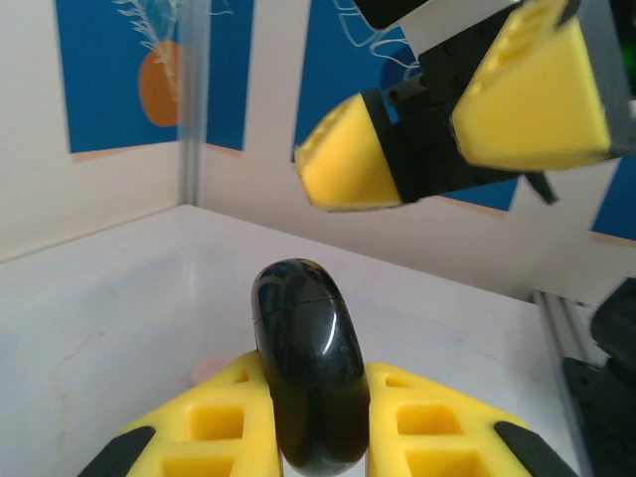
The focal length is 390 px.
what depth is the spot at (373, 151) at It's about 0.188 m away.
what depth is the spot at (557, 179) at It's about 0.622 m away.
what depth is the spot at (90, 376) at It's about 0.364 m away.
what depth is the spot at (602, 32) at It's about 0.109 m away.
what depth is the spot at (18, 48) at It's about 0.509 m away.
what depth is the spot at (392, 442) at It's about 0.059 m away.
